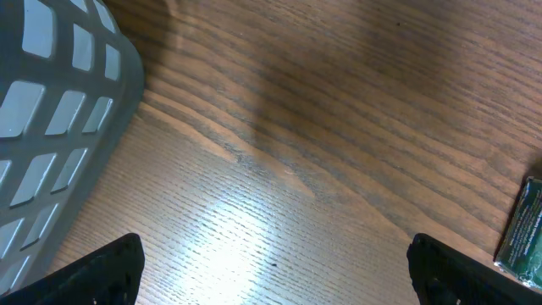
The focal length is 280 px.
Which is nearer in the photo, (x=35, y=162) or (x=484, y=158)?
(x=35, y=162)

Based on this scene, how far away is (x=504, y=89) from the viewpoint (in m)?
0.178

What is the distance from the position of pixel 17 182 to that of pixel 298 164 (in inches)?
5.93

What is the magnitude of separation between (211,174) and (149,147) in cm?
5.1

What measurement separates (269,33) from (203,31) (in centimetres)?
4.8

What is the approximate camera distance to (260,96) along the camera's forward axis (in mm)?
194

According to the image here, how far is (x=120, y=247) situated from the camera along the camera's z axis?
83 millimetres

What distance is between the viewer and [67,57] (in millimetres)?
115

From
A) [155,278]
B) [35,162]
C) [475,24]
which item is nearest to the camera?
[35,162]

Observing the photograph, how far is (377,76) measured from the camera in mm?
186

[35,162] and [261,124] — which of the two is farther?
[261,124]

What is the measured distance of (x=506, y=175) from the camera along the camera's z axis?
0.180 m

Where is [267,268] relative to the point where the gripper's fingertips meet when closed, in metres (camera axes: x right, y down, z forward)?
(-0.004, 0.050, 0.105)

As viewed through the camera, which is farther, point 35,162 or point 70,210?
point 70,210

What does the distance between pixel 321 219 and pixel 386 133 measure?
0.074m

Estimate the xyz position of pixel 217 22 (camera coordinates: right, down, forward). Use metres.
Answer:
(-0.040, -0.093, 0.195)

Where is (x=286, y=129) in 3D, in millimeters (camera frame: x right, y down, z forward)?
(9, -17, 193)

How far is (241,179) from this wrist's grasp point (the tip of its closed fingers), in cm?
10.7

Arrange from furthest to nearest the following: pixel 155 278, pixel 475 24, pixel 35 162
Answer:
pixel 155 278 > pixel 475 24 > pixel 35 162

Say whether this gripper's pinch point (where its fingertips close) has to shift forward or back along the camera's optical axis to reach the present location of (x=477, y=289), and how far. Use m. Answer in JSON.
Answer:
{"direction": "back", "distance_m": 0.031}

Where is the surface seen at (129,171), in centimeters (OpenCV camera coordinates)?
(-10.9, 1.4, 20.7)

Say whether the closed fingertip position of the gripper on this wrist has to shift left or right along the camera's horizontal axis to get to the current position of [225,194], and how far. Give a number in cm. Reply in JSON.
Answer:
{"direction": "left", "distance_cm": 3.4}

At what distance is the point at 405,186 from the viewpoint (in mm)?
187

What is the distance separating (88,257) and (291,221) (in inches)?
5.50

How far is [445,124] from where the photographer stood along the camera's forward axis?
0.599 ft

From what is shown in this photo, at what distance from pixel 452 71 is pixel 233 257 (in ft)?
0.654

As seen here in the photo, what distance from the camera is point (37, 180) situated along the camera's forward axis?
0.135 meters
